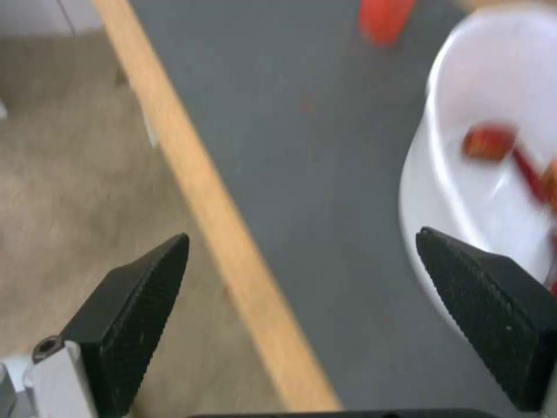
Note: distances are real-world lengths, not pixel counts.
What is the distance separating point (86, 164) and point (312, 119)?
3.714 feet

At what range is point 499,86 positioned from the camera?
280mm

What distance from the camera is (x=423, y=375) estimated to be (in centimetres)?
23.1

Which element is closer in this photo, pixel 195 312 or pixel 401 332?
pixel 401 332

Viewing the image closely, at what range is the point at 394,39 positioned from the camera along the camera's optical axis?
34.7cm

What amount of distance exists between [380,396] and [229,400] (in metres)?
0.787

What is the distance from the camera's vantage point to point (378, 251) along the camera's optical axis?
0.856 feet

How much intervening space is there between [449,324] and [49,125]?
1.443 meters

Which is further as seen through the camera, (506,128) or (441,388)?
(506,128)

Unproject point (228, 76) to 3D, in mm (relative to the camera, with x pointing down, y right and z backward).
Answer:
(-111, -56, -305)

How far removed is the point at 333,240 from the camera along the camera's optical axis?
25.9 cm

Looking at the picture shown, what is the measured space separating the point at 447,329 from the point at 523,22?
0.218 m

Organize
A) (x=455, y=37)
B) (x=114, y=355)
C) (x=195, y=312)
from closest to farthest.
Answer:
(x=114, y=355) < (x=455, y=37) < (x=195, y=312)

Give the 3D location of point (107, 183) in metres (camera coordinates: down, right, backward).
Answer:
(-0.082, -0.670, -1.087)

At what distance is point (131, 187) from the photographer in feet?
3.588

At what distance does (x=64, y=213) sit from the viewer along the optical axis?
1034mm

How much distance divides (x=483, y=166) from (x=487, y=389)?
174mm

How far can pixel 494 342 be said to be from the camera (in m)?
0.083

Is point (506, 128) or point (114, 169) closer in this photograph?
point (506, 128)

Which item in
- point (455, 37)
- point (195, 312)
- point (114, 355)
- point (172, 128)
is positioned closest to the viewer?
point (114, 355)

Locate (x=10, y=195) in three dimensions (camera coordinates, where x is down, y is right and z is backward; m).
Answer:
(-0.045, -0.997, -1.030)

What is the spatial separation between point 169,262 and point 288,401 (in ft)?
0.494

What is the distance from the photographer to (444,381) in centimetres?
23.1
